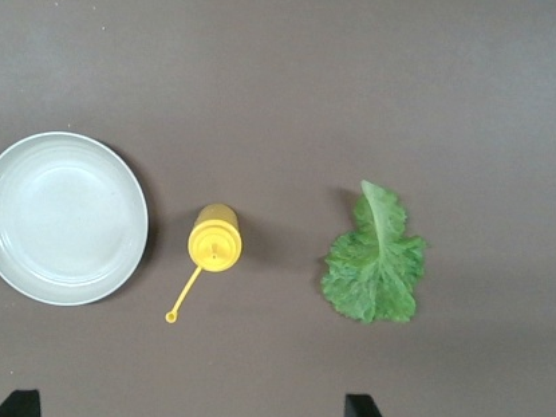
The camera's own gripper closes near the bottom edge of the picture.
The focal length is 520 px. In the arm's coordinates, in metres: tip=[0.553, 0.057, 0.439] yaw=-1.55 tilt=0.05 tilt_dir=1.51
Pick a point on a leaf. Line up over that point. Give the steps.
Leaf: at (375, 262)
Spot straight below the gripper: (233, 248)
Error right in the image ≈ 0.153 m
Error up in the image ≈ -0.038 m
Image right, in the arm's axes = (cos(yaw), sin(yaw)) = (cos(-1.55), sin(-1.55)) = (0.021, -1.000)
Image up, in the arm's axes = (-sin(yaw), cos(yaw)) = (1.000, 0.021)
Move = error right × image right + error up × image up = 0.153 × (0.021, -1.000) + (-0.038) × (1.000, 0.021) = (-0.035, -0.154) m
New position = tip + move = (0.553, 0.057) + (-0.035, -0.154) = (0.518, -0.097) m
Length of the move = √((-0.035)² + (-0.154)²) = 0.158 m
Lined up to begin with (within 0.02 m)? 0.158 ≥ 0.02, so no
